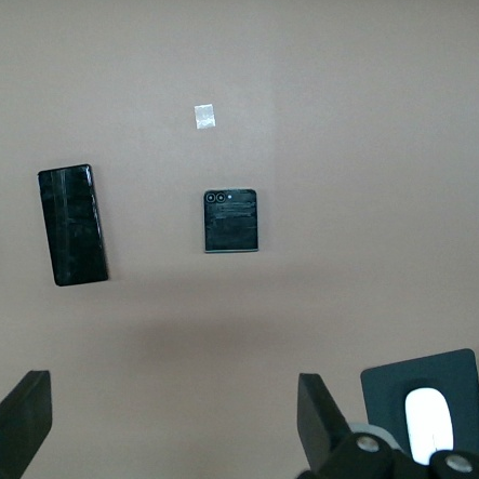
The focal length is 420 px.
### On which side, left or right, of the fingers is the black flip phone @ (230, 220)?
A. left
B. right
B

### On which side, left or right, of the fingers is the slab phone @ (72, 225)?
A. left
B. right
A

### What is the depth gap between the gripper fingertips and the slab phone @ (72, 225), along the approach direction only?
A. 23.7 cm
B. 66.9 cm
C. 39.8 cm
C

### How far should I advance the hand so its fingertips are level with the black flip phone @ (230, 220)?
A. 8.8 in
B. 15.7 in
B

